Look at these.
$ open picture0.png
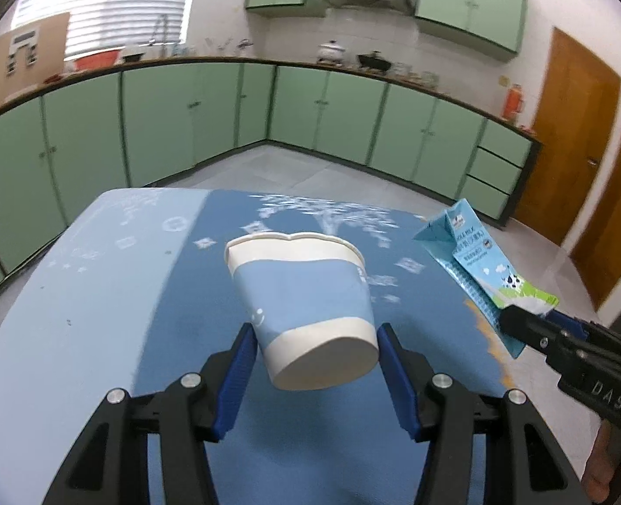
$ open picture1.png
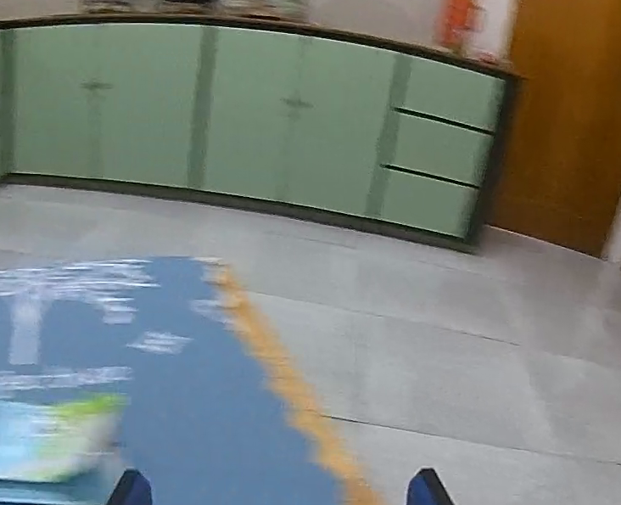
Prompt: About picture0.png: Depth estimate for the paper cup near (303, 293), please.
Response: 11.6 centimeters

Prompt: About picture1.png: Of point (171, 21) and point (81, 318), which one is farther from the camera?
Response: point (171, 21)

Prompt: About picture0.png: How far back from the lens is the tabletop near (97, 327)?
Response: 17.6 centimeters

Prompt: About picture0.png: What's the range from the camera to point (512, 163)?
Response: 140.9 centimeters

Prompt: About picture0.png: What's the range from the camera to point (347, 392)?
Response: 17.8 centimeters

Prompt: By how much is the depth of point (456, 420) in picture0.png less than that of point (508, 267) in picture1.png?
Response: 203.4 centimeters

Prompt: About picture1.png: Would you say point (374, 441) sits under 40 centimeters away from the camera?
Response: no

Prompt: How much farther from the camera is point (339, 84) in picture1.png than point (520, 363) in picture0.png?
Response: 113.8 centimeters

